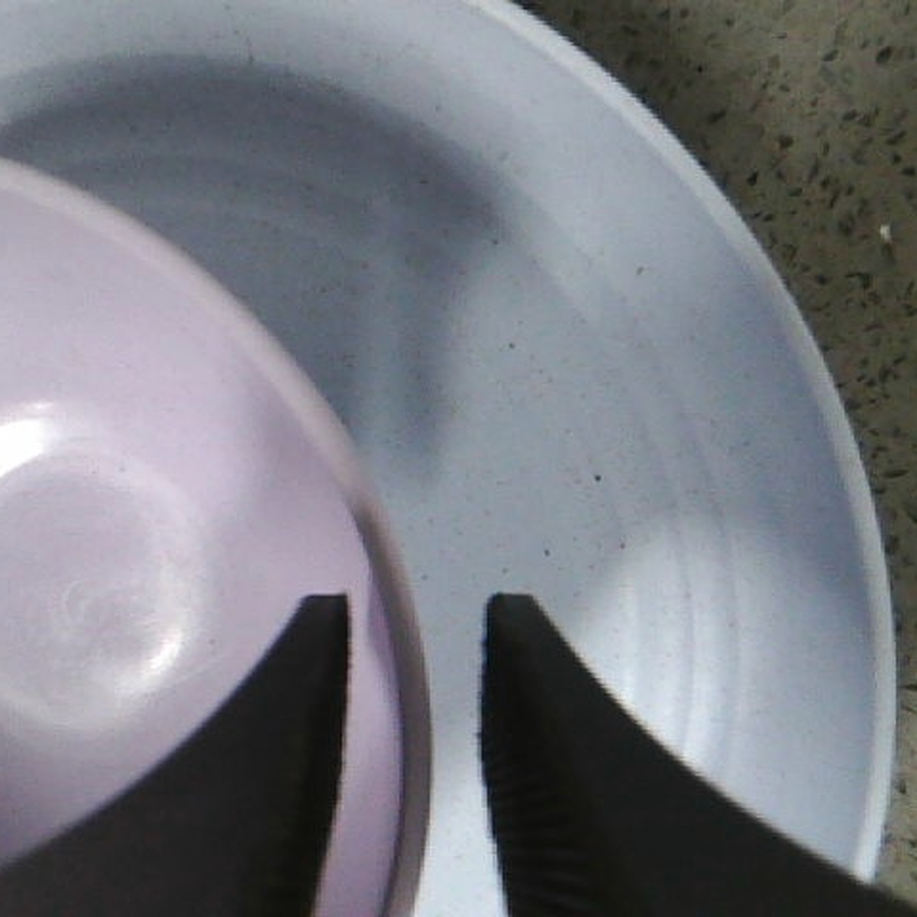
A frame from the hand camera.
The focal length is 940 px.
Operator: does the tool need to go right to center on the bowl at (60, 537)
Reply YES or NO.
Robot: NO
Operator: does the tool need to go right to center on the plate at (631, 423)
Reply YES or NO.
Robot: YES
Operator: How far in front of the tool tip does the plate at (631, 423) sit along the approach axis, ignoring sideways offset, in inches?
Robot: 1.4 inches more.
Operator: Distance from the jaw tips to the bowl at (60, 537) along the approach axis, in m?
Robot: 0.045 meters.
